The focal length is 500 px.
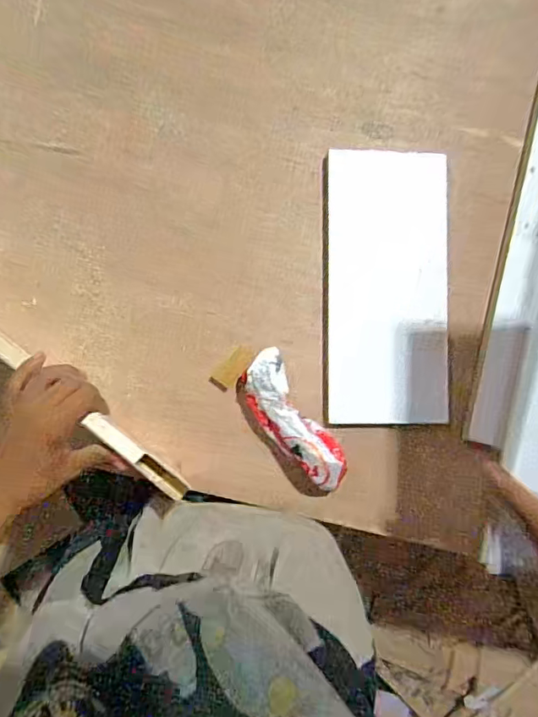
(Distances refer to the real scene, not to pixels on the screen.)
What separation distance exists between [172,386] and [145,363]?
0.047 metres

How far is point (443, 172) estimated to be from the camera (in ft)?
2.203

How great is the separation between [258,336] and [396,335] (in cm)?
18.4

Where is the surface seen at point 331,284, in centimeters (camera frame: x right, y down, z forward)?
(8.2, -9.7, 65.3)

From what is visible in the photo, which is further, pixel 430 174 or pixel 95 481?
pixel 430 174

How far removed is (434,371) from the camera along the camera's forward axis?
2.158ft

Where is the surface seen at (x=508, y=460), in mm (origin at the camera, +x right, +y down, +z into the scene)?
(284, 121, 589)

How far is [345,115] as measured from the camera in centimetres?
67.7

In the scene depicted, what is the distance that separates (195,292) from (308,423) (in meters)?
0.235

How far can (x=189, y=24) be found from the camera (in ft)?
2.194

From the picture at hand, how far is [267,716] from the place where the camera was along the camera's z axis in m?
0.293

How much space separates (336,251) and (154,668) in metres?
0.501

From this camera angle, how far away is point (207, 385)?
649 mm

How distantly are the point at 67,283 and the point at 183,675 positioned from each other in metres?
0.487

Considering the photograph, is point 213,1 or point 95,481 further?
point 213,1

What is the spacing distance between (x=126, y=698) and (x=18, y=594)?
0.567 ft

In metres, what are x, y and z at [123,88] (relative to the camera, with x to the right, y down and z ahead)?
(-0.192, -0.357, 0.657)

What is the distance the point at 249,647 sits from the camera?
0.334 m

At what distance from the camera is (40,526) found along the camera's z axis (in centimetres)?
44.6

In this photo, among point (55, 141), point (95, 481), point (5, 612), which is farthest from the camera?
point (55, 141)

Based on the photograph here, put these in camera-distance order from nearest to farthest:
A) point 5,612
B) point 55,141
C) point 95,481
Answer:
1. point 5,612
2. point 95,481
3. point 55,141

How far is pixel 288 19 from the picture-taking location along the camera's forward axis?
0.671 meters
